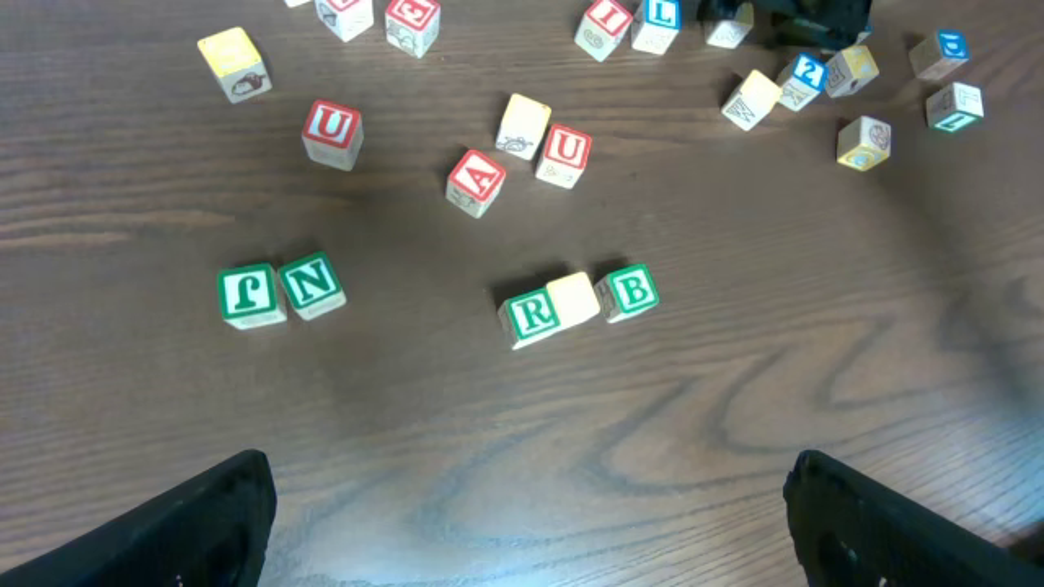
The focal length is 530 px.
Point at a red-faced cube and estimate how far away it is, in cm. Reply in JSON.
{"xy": [331, 136], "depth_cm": 34.1}
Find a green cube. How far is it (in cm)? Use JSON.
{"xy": [314, 287], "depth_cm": 31.5}
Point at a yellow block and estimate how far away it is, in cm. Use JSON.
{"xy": [230, 51], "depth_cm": 34.1}
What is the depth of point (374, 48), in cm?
39.8
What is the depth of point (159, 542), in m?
0.069
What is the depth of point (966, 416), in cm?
42.9
